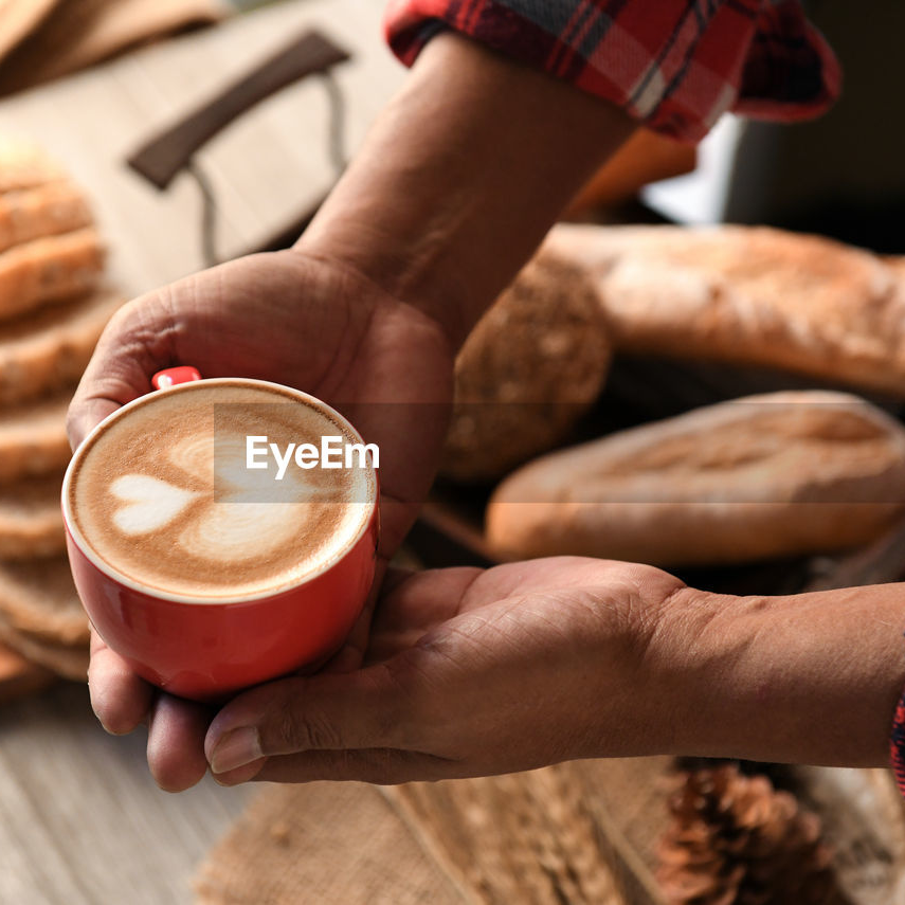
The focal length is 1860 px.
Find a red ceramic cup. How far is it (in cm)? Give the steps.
Pixel: (221, 626)
Opposite edges: (74, 583), (350, 623)
Apparent size = sqrt((350 - 74)^2 + (623 - 583)^2) = 279 px
Physical size: about 7.8 cm
Distance from the camera = focal length * physical size / apparent size = 1860 * 7.8 / 279 = 52.0 cm
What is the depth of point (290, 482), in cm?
53.0
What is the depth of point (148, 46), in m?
1.032
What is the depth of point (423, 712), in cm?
54.2
